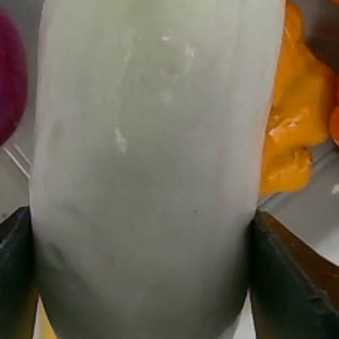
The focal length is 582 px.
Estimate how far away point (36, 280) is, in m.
0.138
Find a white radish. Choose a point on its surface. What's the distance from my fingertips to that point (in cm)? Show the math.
Where the fingertips would meet: at (149, 228), depth ~ 14.9 cm
White radish: at (147, 88), depth ~ 11.4 cm
Ahead = object depth - fingertip depth = 11.4 - 14.9 = -3.5 cm
Right of the fingertips ~ 0.0 cm
Down from the fingertips ~ -3.2 cm
Distance = sqrt(ahead**2 + right**2 + down**2) = sqrt((-3.5)**2 + 0.0**2 + (-3.2)**2) = 4.7 cm
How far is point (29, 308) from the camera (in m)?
0.133
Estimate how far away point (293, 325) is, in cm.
10.8
